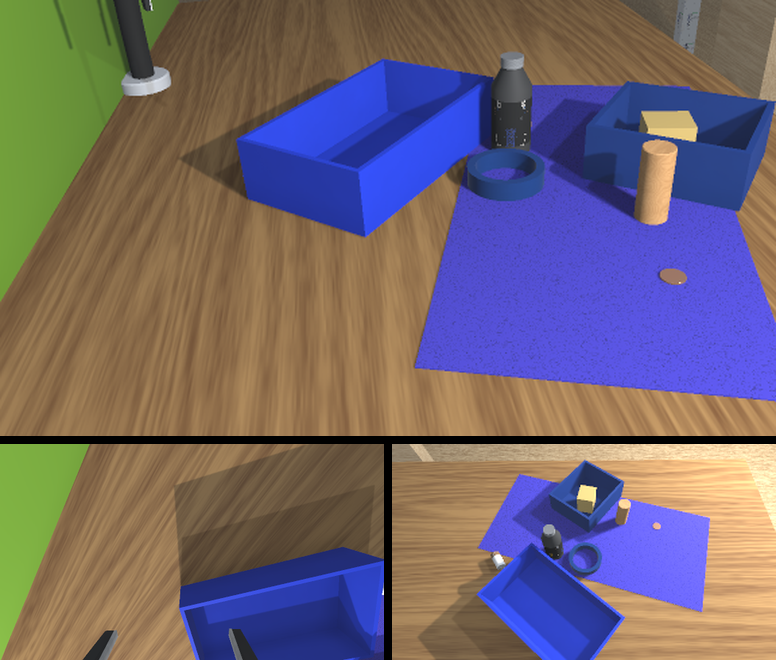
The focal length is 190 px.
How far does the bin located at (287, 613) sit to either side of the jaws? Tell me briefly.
Something like 22.8 cm right.
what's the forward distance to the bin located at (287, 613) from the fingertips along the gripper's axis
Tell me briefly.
Around 23.1 cm forward.
